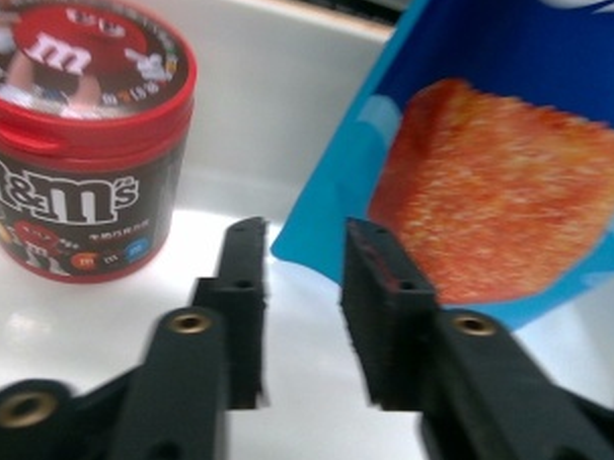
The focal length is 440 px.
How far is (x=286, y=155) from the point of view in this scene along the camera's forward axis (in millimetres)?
196

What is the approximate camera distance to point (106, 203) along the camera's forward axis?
121 mm

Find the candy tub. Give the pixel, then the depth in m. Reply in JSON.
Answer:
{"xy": [69, 140], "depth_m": 0.100}

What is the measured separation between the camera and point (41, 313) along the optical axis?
0.138 m

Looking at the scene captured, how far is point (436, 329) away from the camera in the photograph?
0.233 feet

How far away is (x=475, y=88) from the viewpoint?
112mm

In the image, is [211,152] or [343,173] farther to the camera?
[211,152]

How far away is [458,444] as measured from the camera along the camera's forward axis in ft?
0.211

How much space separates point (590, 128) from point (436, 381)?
0.082 meters

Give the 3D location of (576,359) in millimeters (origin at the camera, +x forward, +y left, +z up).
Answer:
(213, -122, -59)

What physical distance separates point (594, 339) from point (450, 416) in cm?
19.1

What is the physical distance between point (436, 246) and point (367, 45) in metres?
0.076

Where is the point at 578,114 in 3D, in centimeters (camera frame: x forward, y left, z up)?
(11.2, -6.5, 2.8)

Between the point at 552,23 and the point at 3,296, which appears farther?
the point at 3,296

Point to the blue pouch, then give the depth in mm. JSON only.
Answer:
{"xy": [531, 140], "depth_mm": 116}

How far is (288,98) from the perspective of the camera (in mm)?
175

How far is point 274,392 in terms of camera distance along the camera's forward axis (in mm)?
152

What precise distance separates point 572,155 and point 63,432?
0.417 ft

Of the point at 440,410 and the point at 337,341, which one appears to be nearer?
the point at 440,410
